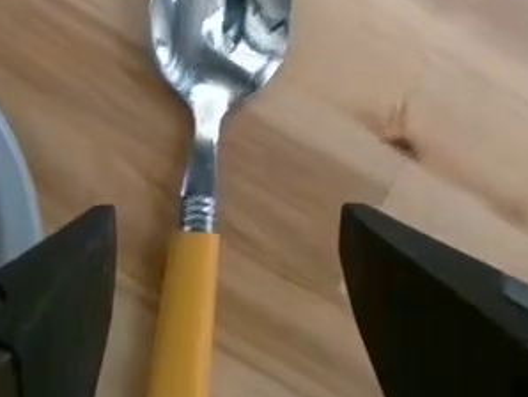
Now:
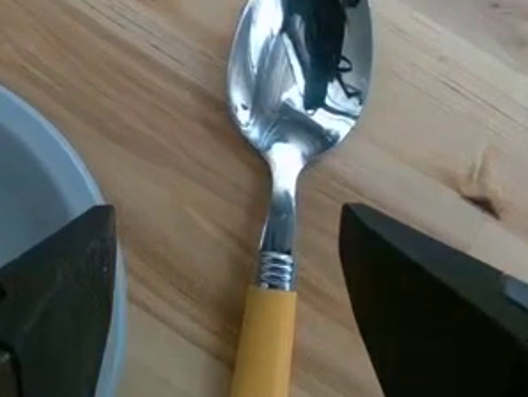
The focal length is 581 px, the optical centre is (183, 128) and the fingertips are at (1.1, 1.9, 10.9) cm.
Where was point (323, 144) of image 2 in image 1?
[245, 88]
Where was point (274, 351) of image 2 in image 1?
[198, 297]
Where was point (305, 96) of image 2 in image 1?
[226, 40]
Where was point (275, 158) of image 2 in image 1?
[197, 102]
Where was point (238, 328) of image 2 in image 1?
[160, 273]
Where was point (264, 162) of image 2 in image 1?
[186, 106]
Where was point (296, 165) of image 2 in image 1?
[219, 110]
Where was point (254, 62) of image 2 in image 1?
[174, 7]
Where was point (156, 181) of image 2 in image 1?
[74, 126]
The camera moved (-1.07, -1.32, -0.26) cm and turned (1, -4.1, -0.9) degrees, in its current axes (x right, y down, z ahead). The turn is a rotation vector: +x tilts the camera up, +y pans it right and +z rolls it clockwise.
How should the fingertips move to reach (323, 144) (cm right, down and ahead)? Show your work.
In image 1: (245, 88)
Lens distortion: small
With the camera's turn undone = (245, 88) rotated by (-1, 4.1, 0.9) degrees = (288, 99)
Disparity in y = 99 - 144 = -45 px
Pixels from centre = 99 - 128 = -29 px
Depth = (focal length * move down - pixels from centre * move ahead) / disparity = (581 * (-1.32) - (-29) * (-0.26)) / (-45) = (-766.92 - 7.54) / (-45) = -774.46 / (-45) = 17.2 cm
Right of the camera = (x - centre x) * depth / focal length = (323 - 183) * 17.2 / 581 = 4.1 cm
Down from the camera = (y - centre y) * depth / focal length = (144 - 128) * 17.2 / 581 = 0.5 cm
Offset = (right, down, depth) - fingertips = (4.1, 0.5, 17.2) - (1.1, 1.9, 10.9) = (3.0, -1.4, 6.3) cm
If I closed now, would that point be between the fingertips? no
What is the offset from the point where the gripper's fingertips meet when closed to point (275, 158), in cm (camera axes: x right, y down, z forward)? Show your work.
In image 1: (197, 102)
Lens distortion: small
With the camera's turn undone = (197, 102) rotated by (-1, 4.1, 0.9) degrees = (239, 113)
Disparity in y = 113 - 158 = -45 px
Pixels from centre = 113 - 128 = -15 px
Depth = (focal length * move down - pixels from centre * move ahead) / disparity = (581 * (-1.32) - (-15) * (-0.26)) / (-45) = (-766.92 - 3.9) / (-45) = -770.82 / (-45) = 17.1 cm
Right of the camera = (x - centre x) * depth / focal length = (275 - 183) * 17.1 / 581 = 2.7 cm
Down from the camera = (y - centre y) * depth / focal length = (158 - 128) * 17.1 / 581 = 0.9 cm
Offset = (right, down, depth) - fingertips = (2.7, 0.9, 17.1) - (1.1, 1.9, 10.9) = (1.6, -1.0, 6.2) cm
If I closed now, would that point be between the fingertips? no
